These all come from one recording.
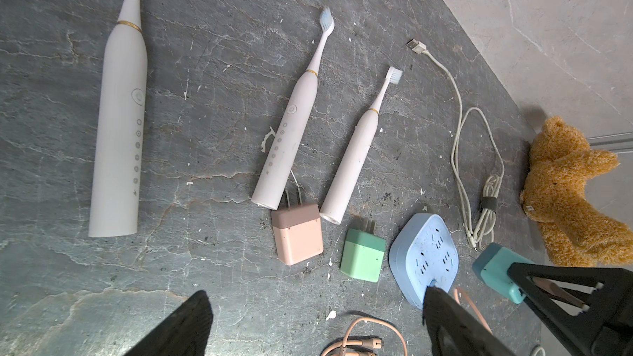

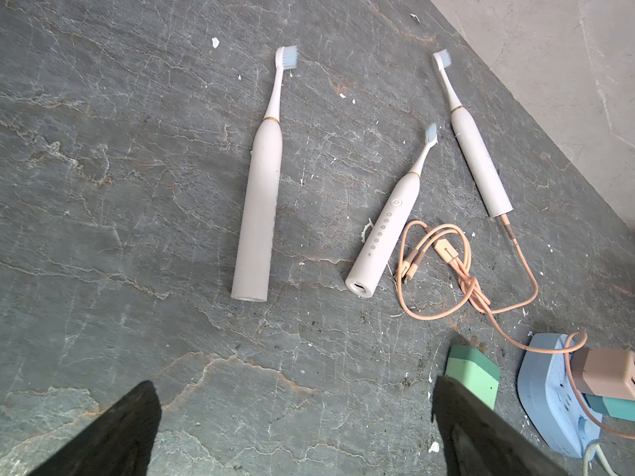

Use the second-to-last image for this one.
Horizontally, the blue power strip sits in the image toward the right.
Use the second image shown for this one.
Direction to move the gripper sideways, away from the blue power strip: left.
